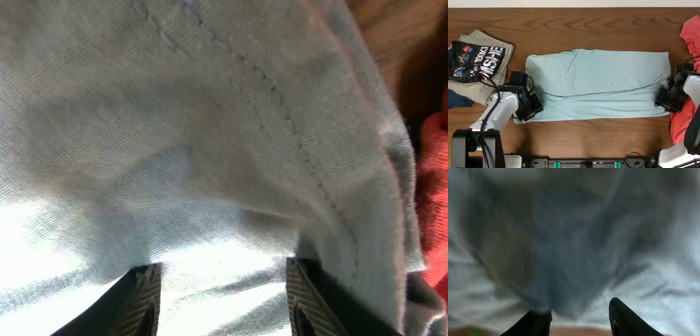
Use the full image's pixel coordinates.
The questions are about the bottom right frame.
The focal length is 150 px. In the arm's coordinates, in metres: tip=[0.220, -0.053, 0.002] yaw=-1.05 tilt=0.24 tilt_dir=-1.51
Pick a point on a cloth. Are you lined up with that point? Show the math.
Cloth: pixel (570, 238)
Spot straight below the gripper: (574, 289)
Error right in the image ≈ -0.002 m
Error up in the image ≈ 0.040 m
Image right, in the arm's axes = (cos(yaw), sin(yaw)) = (cos(-1.05), sin(-1.05)) = (0.498, -0.867)
Image up, in the arm's axes = (-sin(yaw), cos(yaw)) = (0.867, 0.498)
Move = error right × image right + error up × image up = -0.002 × (0.498, -0.867) + 0.040 × (0.867, 0.498) = (0.034, 0.022) m
New position = tip + move = (0.220, -0.053) + (0.034, 0.022) = (0.254, -0.031) m
Distance to move = √(0.034² + 0.022²) = 0.040 m
Lined up (within 0.02 m)? 0.040 ≥ 0.02, so no
